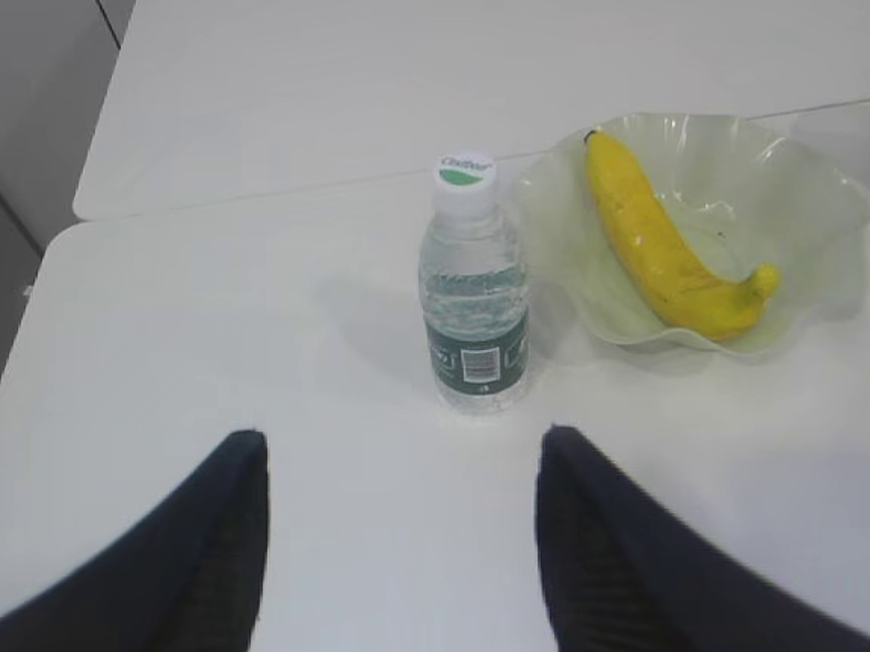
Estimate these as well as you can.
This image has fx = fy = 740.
<question>What depth does the camera see the white cap at pixel (465, 175) at? Answer in m. Just the number.</question>
<answer>0.336</answer>
<question>What depth does the camera see the banana at pixel (680, 289) at? Answer in m. Just the number.</question>
<answer>0.450</answer>
<question>What depth does the camera see the bottle at pixel (472, 261) at? Answer in m. Just the number.</question>
<answer>0.365</answer>
<question>dist the banana at pixel (680, 289) to the white cap at pixel (465, 175)? Answer in m. Just the number.</question>
<answer>0.189</answer>
